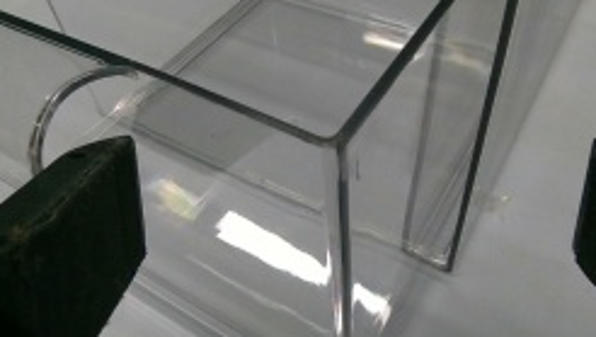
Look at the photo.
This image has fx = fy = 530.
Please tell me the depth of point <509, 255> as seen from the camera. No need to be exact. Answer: 7 inches.
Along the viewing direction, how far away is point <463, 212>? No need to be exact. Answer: 5 inches.
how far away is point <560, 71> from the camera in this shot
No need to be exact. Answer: 9 inches.
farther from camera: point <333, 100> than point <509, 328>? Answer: Yep.
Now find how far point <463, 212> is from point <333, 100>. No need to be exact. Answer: 4 inches.
